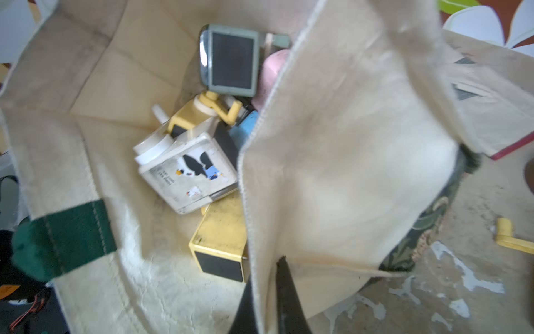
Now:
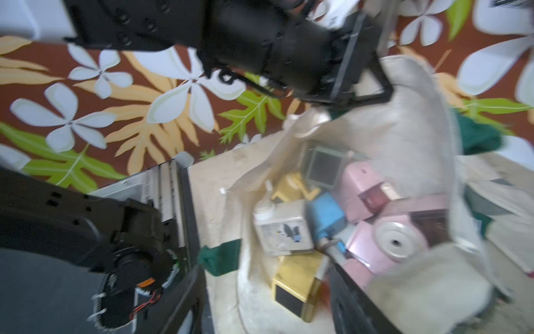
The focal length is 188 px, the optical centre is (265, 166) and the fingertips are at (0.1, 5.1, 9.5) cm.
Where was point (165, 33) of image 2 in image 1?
out of view
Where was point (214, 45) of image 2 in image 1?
out of view
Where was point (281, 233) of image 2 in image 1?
[186, 172]
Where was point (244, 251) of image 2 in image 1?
[123, 217]
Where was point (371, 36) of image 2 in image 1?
out of view
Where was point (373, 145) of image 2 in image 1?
[298, 15]
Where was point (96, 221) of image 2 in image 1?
out of view
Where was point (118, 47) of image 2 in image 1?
out of view
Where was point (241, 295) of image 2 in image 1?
[139, 286]
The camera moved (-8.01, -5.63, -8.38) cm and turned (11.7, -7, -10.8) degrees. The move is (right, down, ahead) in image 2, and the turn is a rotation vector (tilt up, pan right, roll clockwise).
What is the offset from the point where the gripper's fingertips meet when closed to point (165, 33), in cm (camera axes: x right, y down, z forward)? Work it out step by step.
Same point in image 1: out of view, so can't triangulate
Estimated depth ≈ 12.4 cm
Right of the camera ≈ -6.6 cm
Down from the camera ≈ -8.2 cm
Offset = (right, down, depth) - fingertips = (-6.6, -8.2, 12.4) - (0.1, 5.1, 9.5) = (-6.7, -13.3, 2.9) cm
Would the fingertips close on that exact spot? no
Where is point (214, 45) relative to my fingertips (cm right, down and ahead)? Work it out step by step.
Same point in image 1: out of view, so can't triangulate
Estimated depth ≈ 14.8 cm
Right of the camera ≈ -4.0 cm
Down from the camera ≈ -8.9 cm
Offset = (right, down, depth) - fingertips = (-4.0, -8.9, 14.8) - (0.1, 5.1, 9.5) = (-4.1, -14.0, 5.3) cm
Would the fingertips close on that exact spot? no
